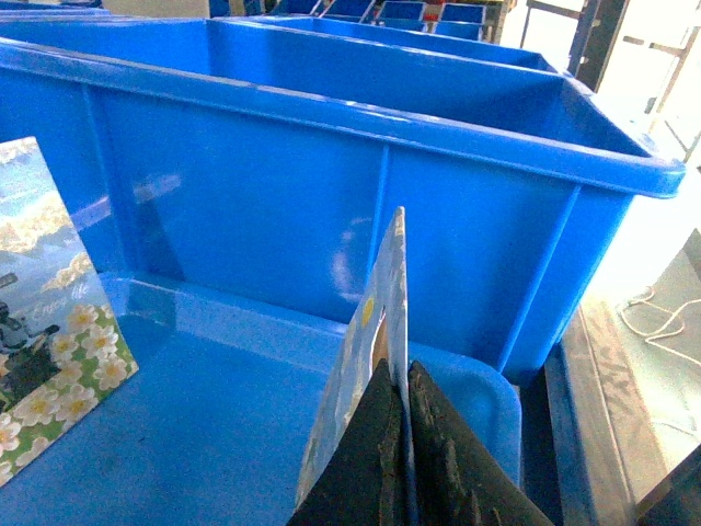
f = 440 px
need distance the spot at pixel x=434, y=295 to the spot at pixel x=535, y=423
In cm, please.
~11.2 cm

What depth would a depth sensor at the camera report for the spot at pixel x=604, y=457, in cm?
~23.9 cm

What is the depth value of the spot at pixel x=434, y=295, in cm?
~27.7 cm

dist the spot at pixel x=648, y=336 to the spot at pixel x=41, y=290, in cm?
~160.5 cm

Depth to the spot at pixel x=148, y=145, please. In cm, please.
~27.4 cm

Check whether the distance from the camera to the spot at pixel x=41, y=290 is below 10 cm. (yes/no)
no

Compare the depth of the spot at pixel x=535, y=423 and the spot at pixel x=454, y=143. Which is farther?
the spot at pixel x=535, y=423

